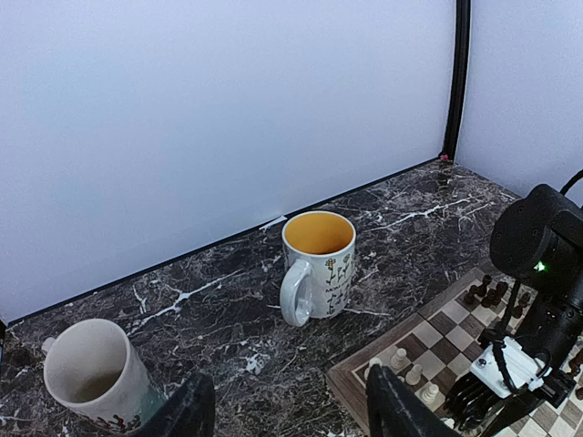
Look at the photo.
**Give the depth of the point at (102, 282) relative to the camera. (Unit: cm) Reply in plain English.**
The point at (102, 282) sits about 48.6 centimeters away.

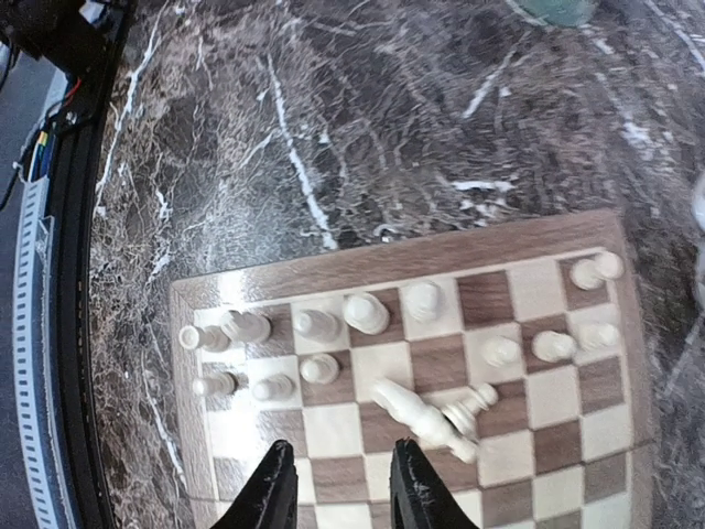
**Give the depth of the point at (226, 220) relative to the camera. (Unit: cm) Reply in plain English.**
The point at (226, 220) sits about 25.9 centimeters away.

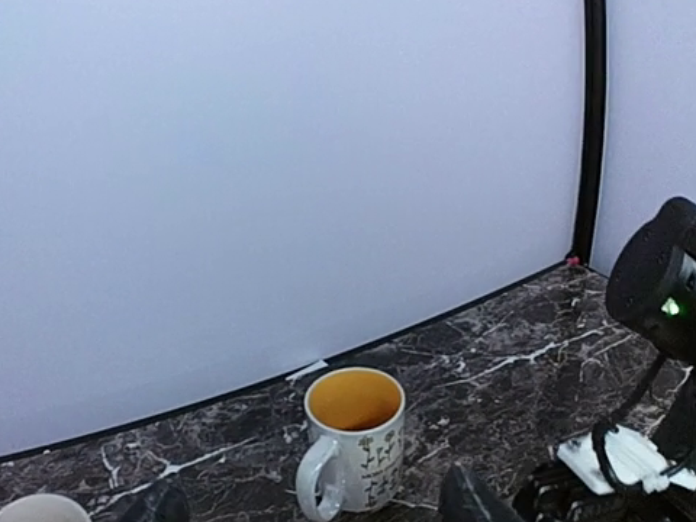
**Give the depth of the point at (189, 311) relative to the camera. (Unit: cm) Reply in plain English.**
The point at (189, 311) sits about 56.3 centimeters away.

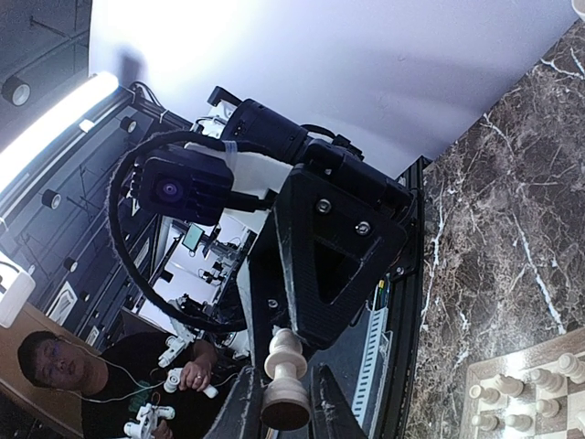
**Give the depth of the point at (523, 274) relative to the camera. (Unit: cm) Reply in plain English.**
The point at (523, 274) sits about 28.3 centimeters away.

